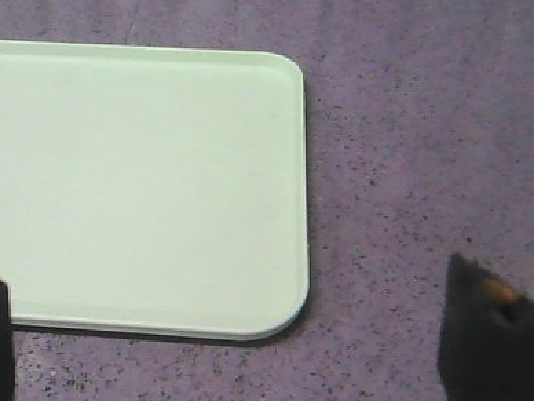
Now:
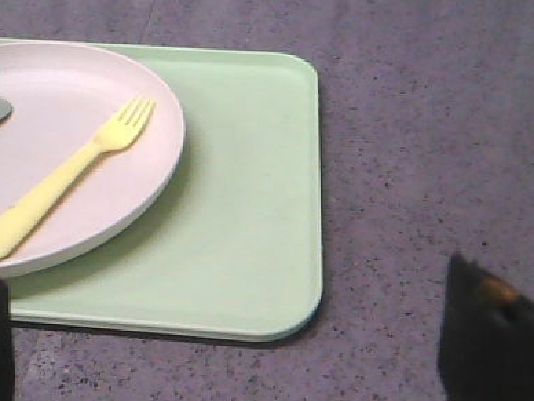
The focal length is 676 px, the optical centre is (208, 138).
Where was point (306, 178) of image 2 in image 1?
[292, 177]
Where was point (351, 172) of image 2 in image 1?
[337, 171]
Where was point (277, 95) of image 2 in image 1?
[263, 95]
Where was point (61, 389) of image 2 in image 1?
[47, 391]
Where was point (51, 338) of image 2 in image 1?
[37, 340]
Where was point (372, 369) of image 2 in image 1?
[358, 366]
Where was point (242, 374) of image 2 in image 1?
[229, 373]
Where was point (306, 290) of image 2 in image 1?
[292, 288]
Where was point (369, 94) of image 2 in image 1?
[354, 92]
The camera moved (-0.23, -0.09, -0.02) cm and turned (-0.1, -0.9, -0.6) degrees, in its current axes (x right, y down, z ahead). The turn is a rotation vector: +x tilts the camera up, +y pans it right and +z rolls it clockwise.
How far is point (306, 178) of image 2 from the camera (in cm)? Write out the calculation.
Same point in image 1: (292, 177)
Lens distortion: small
Without the rotation = (292, 177) rotated by (0.1, 0.9, 0.6) degrees = (302, 177)
Disparity in x = 302 - 306 = -4 px, too small to triangulate
Estimated depth ≈ 43.1 cm
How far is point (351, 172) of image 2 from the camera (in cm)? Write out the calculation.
Same point in image 1: (337, 171)
Lens distortion: small
Without the rotation = (337, 171) rotated by (0.1, 0.9, 0.6) degrees = (348, 171)
Disparity in x = 348 - 351 = -3 px, too small to triangulate
Estimated depth ≈ 44.0 cm
